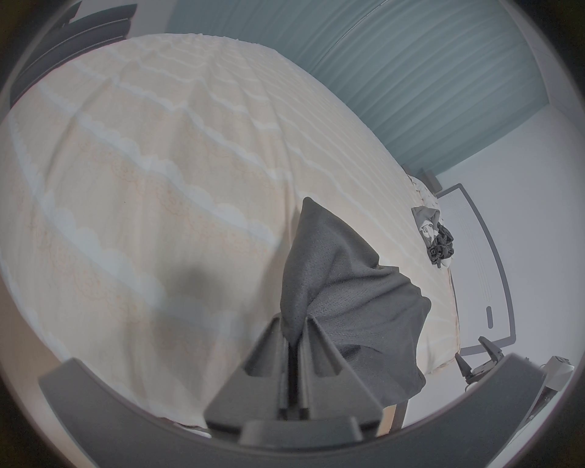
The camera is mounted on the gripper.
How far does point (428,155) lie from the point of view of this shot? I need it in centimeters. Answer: 124.9cm
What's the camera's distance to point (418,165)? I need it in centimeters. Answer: 140.3cm
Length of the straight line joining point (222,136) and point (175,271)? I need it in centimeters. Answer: 14.4cm
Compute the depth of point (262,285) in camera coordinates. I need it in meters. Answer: 0.114m
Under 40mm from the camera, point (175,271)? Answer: No
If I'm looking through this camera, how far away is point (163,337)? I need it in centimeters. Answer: 6.4cm
